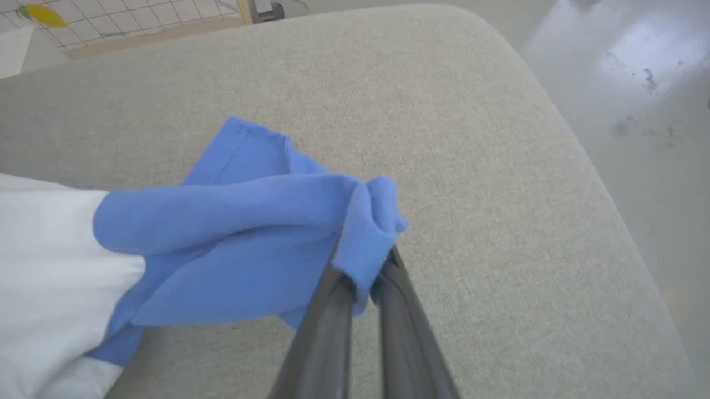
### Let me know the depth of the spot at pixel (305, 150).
8 inches

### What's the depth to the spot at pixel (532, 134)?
9 inches

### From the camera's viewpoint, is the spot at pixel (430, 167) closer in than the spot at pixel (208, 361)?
no

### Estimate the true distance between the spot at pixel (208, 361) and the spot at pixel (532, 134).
12 inches

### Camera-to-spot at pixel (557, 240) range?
8 inches

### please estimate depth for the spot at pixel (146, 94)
9 inches

